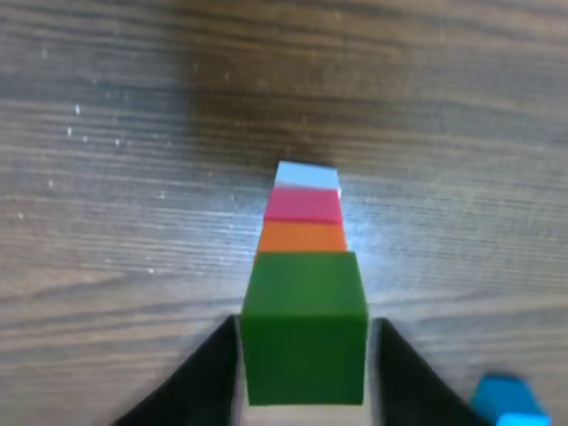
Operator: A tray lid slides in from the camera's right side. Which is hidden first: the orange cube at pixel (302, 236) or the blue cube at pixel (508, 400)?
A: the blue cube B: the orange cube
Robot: A
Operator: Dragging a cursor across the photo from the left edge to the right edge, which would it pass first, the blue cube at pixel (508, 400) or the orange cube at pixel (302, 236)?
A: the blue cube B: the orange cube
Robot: B
